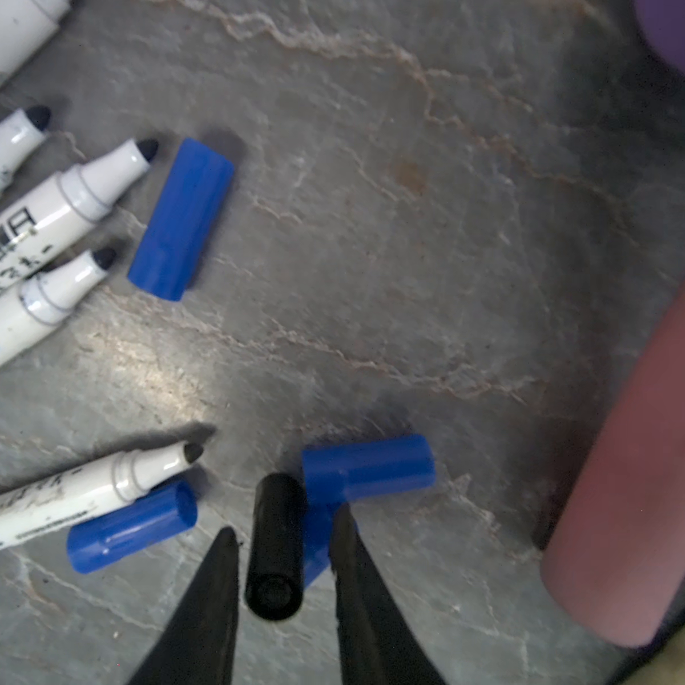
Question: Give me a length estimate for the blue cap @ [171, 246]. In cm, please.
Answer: 3.4

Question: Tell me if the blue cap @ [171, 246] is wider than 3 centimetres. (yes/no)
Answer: no

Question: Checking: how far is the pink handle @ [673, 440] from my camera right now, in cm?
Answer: 8.3

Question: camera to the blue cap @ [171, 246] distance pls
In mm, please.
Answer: 90

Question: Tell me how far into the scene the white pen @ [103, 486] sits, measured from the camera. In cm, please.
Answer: 10.2

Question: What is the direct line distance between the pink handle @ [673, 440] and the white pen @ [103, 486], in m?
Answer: 0.135

